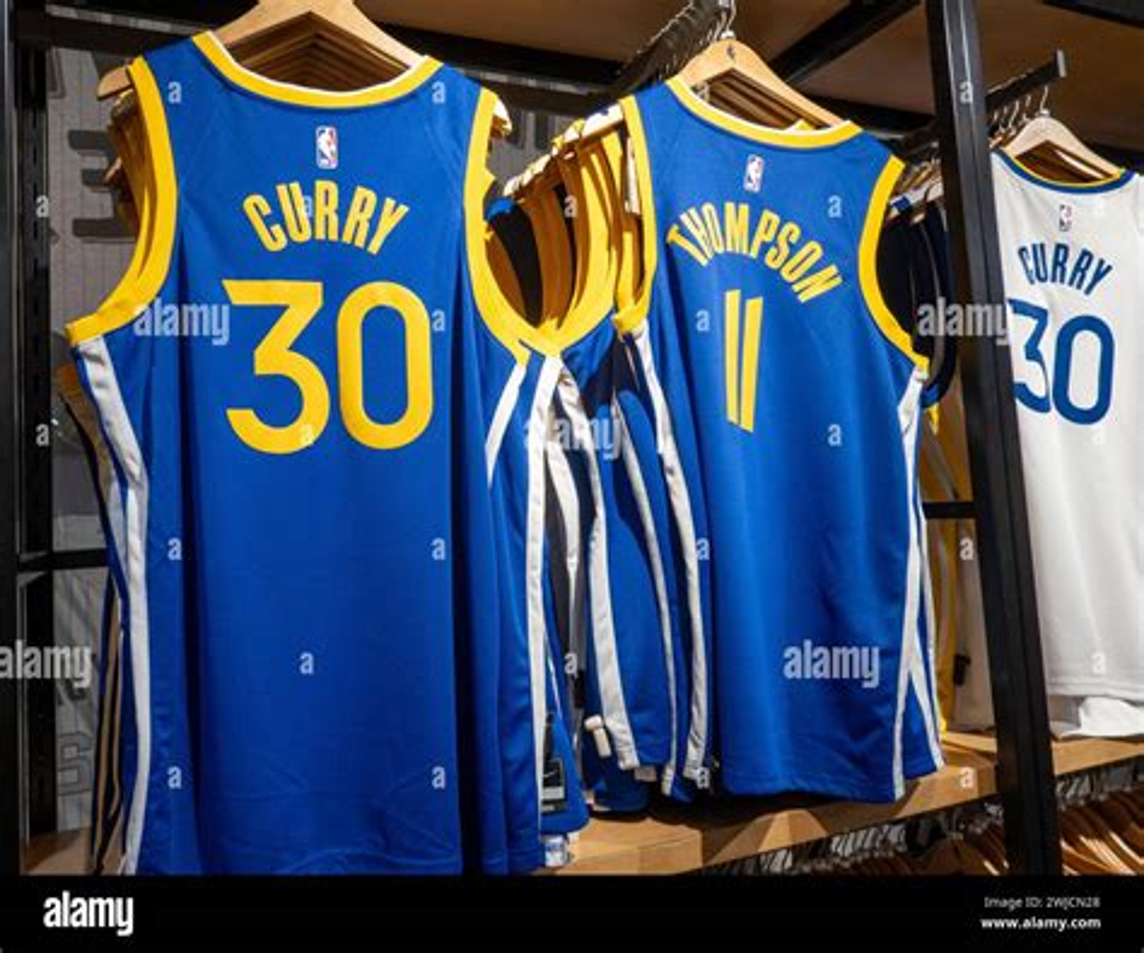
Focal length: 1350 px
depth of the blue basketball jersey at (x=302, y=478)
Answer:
1.23 metres
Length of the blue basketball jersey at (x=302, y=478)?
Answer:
0.71 metres
